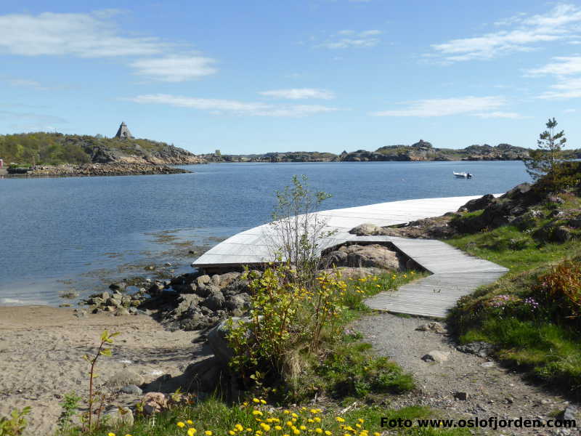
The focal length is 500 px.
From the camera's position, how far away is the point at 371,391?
18.6 ft

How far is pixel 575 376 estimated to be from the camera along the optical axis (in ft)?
16.8

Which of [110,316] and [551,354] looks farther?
[110,316]

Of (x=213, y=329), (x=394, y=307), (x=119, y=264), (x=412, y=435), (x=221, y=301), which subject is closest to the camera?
(x=412, y=435)

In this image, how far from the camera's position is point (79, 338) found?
454 inches

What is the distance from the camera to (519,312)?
6.91 meters

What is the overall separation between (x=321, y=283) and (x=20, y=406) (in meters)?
4.61

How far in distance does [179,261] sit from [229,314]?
10.3m

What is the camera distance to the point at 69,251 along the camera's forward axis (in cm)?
2478

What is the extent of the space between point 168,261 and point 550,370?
61.5ft

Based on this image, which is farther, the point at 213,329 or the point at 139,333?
the point at 139,333

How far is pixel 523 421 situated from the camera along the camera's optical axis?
183 inches

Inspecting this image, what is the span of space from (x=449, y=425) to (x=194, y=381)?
3667 millimetres

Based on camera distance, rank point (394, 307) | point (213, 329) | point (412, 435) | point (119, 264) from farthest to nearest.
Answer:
point (119, 264)
point (394, 307)
point (213, 329)
point (412, 435)

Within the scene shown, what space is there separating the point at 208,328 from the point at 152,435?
7.47m

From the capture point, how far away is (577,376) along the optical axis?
16.7 feet

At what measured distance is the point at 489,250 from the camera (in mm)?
12836

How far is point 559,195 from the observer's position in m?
16.0

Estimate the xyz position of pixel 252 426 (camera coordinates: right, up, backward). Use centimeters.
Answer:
(-37, -200, -482)

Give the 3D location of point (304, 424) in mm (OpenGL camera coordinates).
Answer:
(139, -2017, -4918)

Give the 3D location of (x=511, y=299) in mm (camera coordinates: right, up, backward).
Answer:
(3180, -1175, -7219)

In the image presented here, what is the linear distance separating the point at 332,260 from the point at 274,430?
9.79 meters

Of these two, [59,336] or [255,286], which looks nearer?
[255,286]
